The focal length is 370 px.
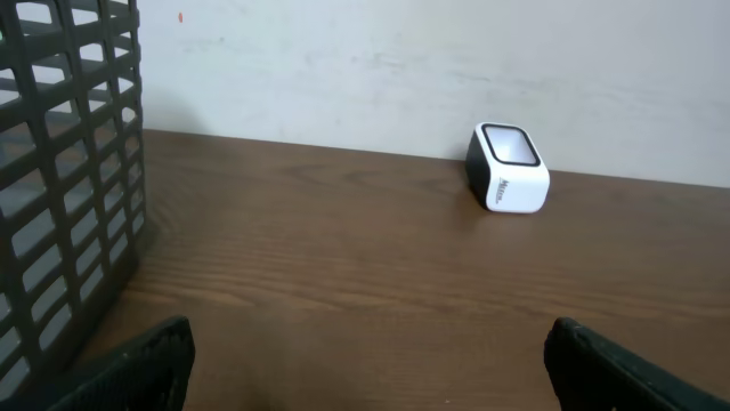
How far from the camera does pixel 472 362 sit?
0.974 feet

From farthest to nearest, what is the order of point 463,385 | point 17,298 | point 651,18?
1. point 651,18
2. point 463,385
3. point 17,298

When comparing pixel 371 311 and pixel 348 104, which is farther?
pixel 348 104

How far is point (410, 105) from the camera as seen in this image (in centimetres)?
58.6

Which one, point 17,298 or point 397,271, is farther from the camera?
point 397,271

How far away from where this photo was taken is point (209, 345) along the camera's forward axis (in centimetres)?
27.6

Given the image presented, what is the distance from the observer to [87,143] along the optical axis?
0.694 ft

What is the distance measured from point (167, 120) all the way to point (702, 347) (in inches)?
28.18

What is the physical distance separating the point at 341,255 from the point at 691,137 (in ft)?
2.22

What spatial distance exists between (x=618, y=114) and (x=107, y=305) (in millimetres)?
744

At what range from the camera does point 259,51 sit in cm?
52.7

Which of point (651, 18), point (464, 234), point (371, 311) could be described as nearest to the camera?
point (371, 311)

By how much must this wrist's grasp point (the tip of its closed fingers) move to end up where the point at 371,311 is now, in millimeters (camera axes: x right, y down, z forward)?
(5, 59, 232)

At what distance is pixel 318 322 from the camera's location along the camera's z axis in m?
0.31

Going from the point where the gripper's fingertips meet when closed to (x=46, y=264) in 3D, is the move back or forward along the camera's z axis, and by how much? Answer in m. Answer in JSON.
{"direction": "forward", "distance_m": 0.105}

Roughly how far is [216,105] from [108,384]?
1.837 feet

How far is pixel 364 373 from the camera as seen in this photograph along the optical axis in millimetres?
274

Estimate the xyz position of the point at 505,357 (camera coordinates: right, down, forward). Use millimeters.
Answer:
(115, 125, 305)

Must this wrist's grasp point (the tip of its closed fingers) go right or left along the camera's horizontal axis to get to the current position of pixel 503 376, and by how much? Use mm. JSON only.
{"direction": "right", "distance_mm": 108}

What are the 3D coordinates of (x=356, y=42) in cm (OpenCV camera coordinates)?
(-1.5, -23.5, 53.1)

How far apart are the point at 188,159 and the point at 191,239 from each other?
18.9 cm

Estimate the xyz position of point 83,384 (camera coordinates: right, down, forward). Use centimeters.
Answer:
(-4.8, 3.0, 6.2)

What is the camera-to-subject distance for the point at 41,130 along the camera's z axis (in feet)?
0.57

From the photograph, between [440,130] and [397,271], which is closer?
[397,271]

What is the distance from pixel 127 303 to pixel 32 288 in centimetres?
11.7

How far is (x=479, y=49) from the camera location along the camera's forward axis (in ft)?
1.79

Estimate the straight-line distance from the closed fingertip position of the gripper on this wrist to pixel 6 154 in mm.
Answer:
194
